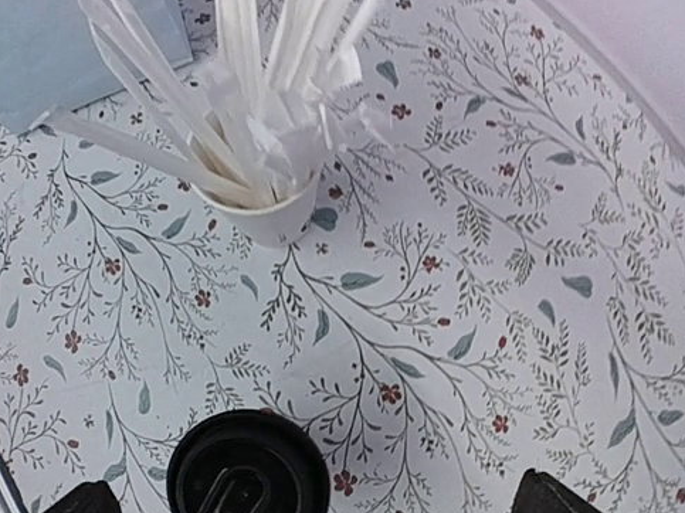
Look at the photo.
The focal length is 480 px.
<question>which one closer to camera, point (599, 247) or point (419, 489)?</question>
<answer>Point (419, 489).</answer>
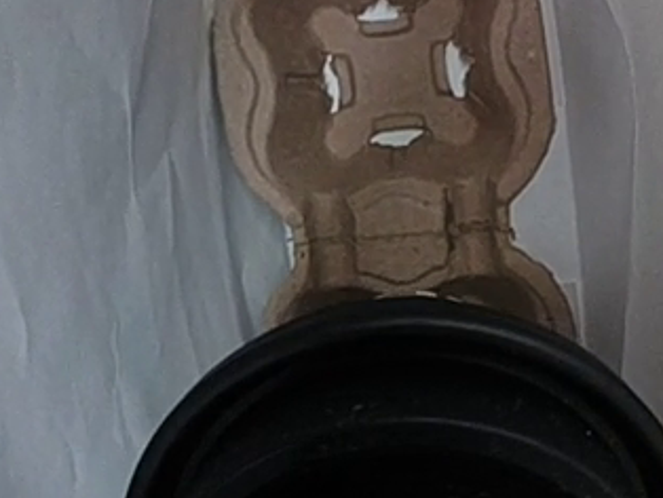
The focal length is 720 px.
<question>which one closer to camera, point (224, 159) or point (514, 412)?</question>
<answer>Point (514, 412).</answer>
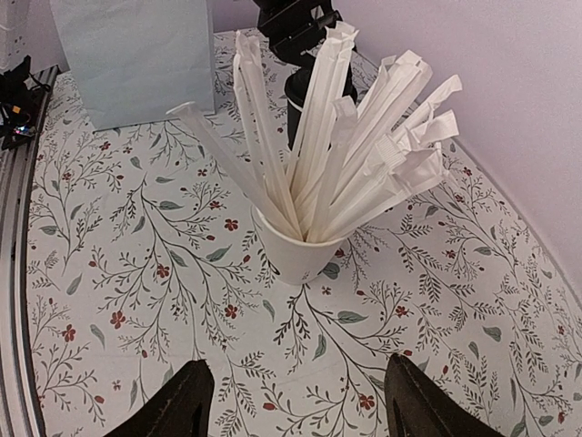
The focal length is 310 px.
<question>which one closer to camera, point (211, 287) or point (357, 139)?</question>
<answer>Point (357, 139).</answer>
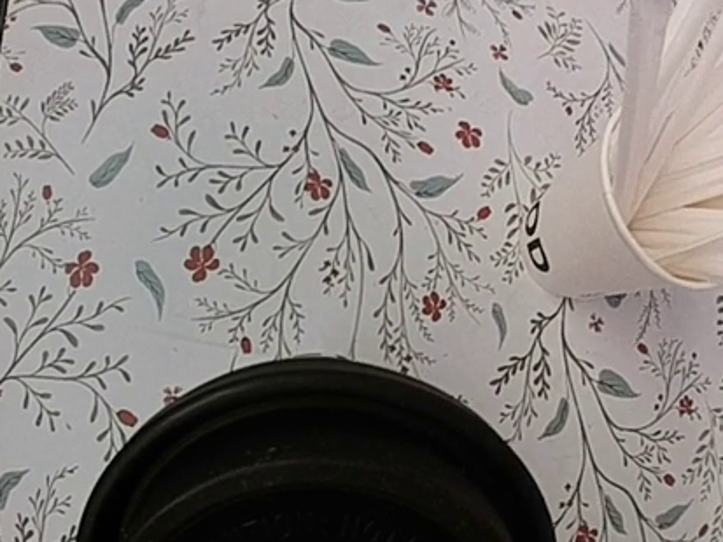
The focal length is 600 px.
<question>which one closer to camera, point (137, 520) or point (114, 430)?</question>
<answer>Point (137, 520).</answer>
